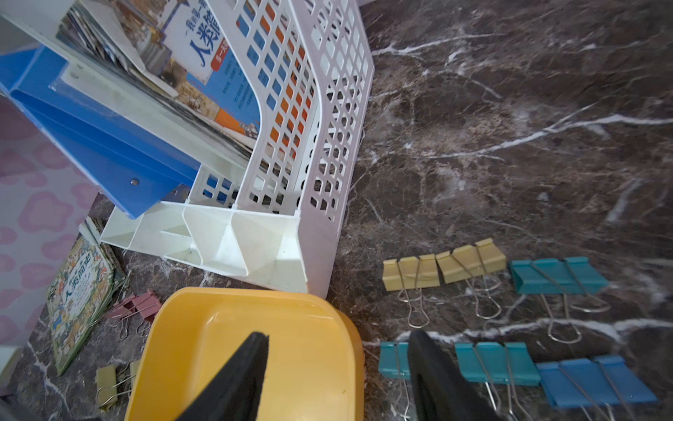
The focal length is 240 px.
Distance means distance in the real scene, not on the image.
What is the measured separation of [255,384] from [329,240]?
18.1 cm

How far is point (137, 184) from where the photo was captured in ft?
0.915

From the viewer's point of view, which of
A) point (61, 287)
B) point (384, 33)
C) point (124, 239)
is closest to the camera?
point (124, 239)

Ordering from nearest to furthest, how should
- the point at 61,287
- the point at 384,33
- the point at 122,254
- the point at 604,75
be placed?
the point at 604,75 < the point at 384,33 < the point at 122,254 < the point at 61,287

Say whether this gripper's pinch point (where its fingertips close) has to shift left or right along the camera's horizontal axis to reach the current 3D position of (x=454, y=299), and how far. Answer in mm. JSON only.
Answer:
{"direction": "right", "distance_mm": 111}

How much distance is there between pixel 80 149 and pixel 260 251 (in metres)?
0.203

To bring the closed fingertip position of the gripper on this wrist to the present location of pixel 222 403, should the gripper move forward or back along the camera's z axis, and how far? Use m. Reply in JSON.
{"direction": "back", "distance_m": 0.034}

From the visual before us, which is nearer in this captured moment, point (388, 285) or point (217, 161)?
point (388, 285)

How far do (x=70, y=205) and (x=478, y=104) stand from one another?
0.881 metres

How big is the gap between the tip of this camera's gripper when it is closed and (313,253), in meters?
0.138

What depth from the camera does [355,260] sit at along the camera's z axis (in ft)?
0.878

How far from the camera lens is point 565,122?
23.0cm

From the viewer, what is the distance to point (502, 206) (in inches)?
8.97

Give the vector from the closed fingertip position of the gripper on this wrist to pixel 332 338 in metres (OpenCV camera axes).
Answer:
(-0.002, 0.073, 0.150)

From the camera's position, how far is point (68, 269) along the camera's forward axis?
513 millimetres

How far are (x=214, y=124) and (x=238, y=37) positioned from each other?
83 millimetres

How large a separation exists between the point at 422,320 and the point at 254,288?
0.205 m

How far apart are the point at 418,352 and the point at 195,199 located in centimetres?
28.8

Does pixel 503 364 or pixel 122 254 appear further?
pixel 122 254

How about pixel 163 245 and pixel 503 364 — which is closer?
pixel 503 364

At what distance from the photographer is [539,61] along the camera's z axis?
0.260 m

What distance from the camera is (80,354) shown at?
40.8 centimetres

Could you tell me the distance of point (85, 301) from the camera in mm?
442

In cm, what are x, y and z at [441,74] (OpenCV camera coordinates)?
(13.9, -16.5, 30.5)

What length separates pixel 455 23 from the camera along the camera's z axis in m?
0.323

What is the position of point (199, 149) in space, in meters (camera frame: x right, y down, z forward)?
(-0.157, -0.068, 0.276)

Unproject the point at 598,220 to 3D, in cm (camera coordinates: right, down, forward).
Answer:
(22.2, 0.7, 19.7)
